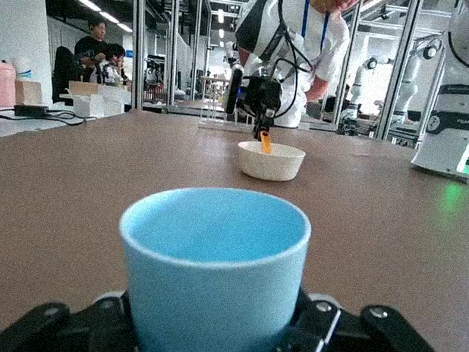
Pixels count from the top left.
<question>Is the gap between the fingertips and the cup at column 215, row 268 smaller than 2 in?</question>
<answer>No.</answer>
